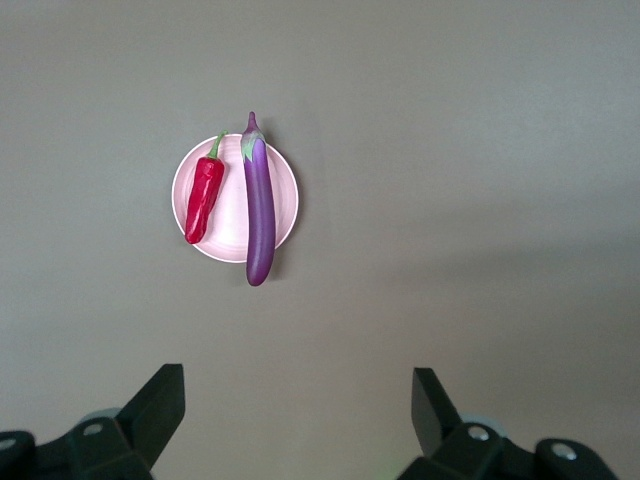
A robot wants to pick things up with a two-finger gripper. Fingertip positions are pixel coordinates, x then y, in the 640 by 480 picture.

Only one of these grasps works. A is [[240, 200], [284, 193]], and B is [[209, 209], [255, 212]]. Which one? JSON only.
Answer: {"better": "A", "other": "finger_hits_object"}

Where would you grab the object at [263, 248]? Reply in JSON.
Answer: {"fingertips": [[243, 200], [282, 199]]}

